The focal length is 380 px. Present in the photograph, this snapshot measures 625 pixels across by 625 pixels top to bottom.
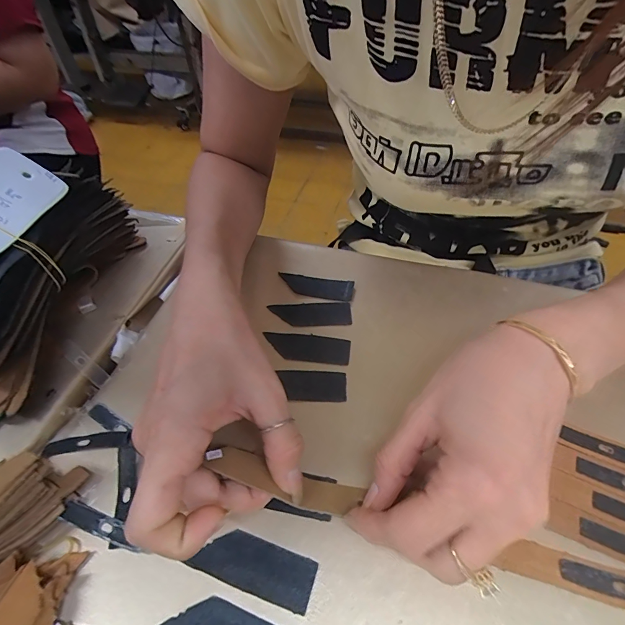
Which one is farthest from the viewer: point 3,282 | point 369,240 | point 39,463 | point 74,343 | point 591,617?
point 369,240

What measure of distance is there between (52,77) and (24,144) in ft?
0.42

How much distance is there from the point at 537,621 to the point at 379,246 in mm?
308

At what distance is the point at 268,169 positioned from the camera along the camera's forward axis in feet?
1.22

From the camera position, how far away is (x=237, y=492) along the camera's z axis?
0.20 m

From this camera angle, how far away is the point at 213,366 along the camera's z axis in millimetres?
185

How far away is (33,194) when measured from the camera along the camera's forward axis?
0.906 feet

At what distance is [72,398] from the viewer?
26.0cm

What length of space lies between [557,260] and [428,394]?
26.2cm

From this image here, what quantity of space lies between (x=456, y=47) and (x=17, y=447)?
338mm

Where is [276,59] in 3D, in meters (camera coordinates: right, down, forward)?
(-0.024, -0.167, 0.251)

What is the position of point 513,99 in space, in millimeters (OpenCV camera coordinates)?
(106, -112, 200)

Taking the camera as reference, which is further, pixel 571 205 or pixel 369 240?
pixel 369 240

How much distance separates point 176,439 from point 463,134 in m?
0.22

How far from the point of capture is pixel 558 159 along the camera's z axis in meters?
0.22

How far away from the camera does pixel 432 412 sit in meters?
0.18

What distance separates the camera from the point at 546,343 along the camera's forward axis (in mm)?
180

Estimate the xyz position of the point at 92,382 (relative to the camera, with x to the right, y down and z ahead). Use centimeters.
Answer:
(-15.8, 5.0, 27.2)

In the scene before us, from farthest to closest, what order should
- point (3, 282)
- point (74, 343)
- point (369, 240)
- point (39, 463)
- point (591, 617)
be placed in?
point (369, 240) → point (74, 343) → point (3, 282) → point (39, 463) → point (591, 617)

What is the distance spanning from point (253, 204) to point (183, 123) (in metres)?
2.25

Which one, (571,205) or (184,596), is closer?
(184,596)

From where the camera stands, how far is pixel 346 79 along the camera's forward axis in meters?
0.23

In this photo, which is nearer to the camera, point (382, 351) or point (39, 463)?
point (39, 463)
